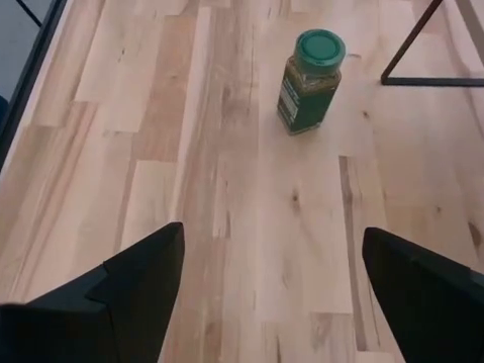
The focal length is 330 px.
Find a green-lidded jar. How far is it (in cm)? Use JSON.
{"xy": [311, 73], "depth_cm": 29.5}
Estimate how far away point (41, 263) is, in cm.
30.7
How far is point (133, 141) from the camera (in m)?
0.37
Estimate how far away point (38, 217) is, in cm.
32.5
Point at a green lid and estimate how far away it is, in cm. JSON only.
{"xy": [320, 51], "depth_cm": 28.7}
